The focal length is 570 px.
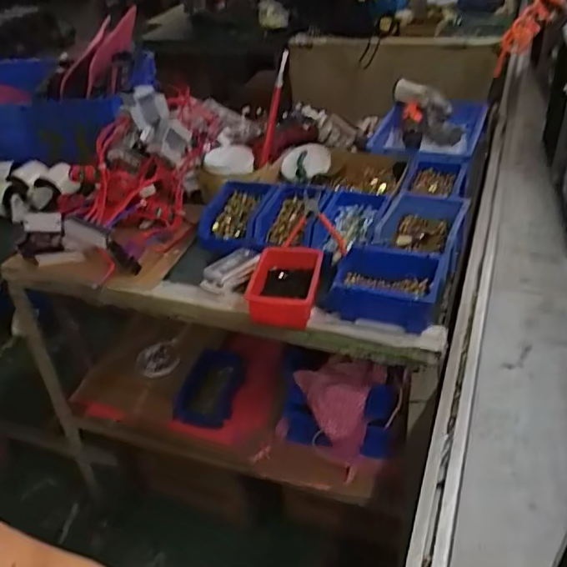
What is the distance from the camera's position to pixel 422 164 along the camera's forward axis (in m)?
1.084

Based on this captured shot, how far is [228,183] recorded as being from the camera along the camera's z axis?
1.104m

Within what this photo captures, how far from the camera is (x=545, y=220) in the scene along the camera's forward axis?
104.5cm

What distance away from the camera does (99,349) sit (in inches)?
52.77

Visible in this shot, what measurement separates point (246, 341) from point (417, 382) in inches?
19.14

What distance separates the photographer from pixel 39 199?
1.303 meters

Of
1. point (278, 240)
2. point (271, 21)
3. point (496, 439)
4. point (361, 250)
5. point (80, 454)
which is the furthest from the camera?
point (271, 21)

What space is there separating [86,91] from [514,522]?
1.299m

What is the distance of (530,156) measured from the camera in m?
1.267

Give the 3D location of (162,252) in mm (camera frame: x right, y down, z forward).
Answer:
(-221, -57, 1044)

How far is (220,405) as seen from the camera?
1.202 meters

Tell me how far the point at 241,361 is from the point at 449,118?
2.263 feet

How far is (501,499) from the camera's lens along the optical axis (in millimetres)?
651

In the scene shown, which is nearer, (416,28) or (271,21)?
(416,28)

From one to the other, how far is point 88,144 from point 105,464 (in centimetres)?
84.2

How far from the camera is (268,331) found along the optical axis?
86.7 centimetres

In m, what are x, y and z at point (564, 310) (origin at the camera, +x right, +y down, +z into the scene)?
(0.431, 0.041, 0.878)

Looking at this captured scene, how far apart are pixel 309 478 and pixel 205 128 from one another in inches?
29.51

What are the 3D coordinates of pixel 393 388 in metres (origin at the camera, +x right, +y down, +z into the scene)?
(0.187, 0.178, 0.978)

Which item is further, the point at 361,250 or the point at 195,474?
the point at 195,474

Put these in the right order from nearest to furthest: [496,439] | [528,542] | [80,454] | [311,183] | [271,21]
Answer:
[528,542]
[496,439]
[311,183]
[80,454]
[271,21]

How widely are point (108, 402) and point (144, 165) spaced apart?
20.07 inches
